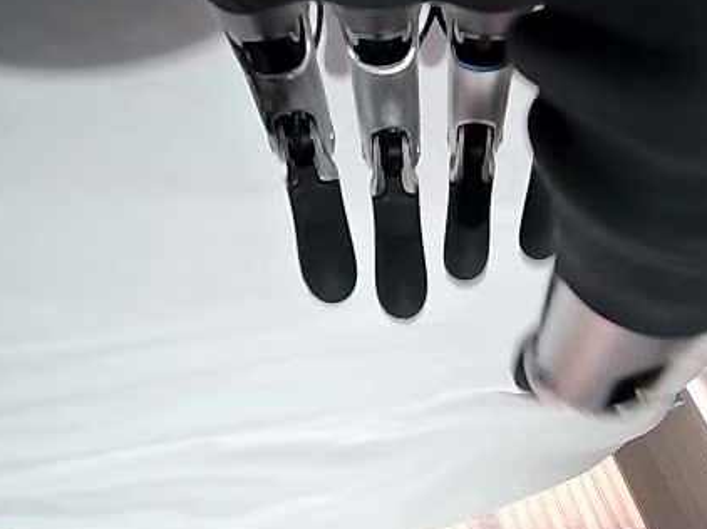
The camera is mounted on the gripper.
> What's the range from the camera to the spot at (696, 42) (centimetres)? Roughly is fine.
8 cm
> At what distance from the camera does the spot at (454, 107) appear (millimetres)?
147 mm
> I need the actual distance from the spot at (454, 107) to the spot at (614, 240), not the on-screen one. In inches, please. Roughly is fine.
2 in
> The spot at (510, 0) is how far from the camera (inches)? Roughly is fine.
4 in
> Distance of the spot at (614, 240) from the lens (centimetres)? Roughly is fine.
12 cm
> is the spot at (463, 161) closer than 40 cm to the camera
yep
